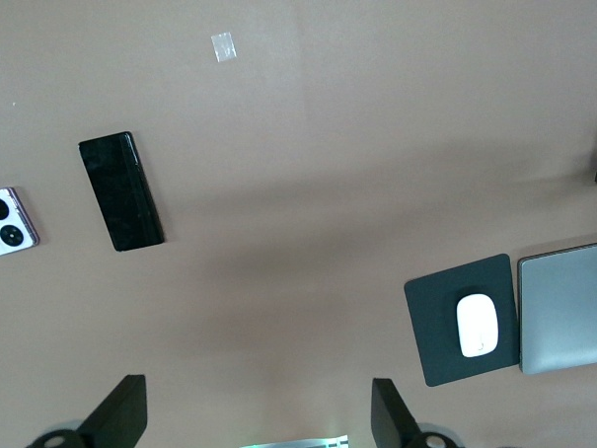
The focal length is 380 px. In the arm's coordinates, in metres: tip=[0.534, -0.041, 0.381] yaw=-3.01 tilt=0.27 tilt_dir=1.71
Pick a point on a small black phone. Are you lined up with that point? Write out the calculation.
Small black phone: pixel (111, 160)
Spot straight below the gripper: (275, 188)
Error right in the image ≈ -0.217 m
Error up in the image ≈ 0.043 m
Image right, in the arm's axes = (cos(yaw), sin(yaw)) = (cos(-3.01), sin(-3.01)) = (-0.991, -0.131)
Image up, in the arm's axes = (-sin(yaw), cos(yaw)) = (0.131, -0.991)
Move = error right × image right + error up × image up = -0.217 × (-0.991, -0.131) + 0.043 × (0.131, -0.991) = (0.221, -0.014) m
New position = tip + move = (0.534, -0.041) + (0.221, -0.014) = (0.755, -0.055) m
Length of the move = √(0.221² + (-0.014)²) = 0.221 m
Lined up (within 0.02 m)? 0.221 ≥ 0.02, so no
